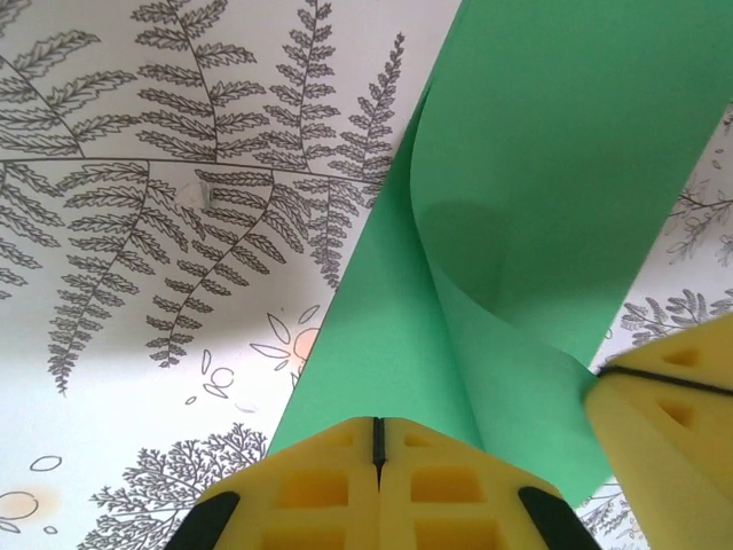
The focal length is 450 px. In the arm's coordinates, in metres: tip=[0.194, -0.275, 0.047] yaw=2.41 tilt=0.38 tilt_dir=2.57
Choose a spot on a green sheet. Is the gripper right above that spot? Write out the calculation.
Green sheet: at (566, 117)
Where the gripper would land: (331, 356)
Error right in the image ≈ 0.069 m
Error up in the image ≈ 0.059 m
Image right, in the arm's axes = (cos(yaw), sin(yaw)) = (cos(2.41), sin(2.41)) = (-0.744, 0.668)
Image up, in the arm's axes = (-sin(yaw), cos(yaw)) = (-0.668, -0.744)
Move = error right * image right + error up * image up = 0.069 * (-0.744, 0.668) + 0.059 * (-0.668, -0.744) = (-0.091, 0.002) m
Goal = tip + move = (0.194, -0.275) + (-0.091, 0.002) = (0.103, -0.273) m
Length of the move = sqrt((-0.091)^2 + 0.002^2) = 0.091 m
Lined up (within 0.02 m)? 0.091 >= 0.02, so no
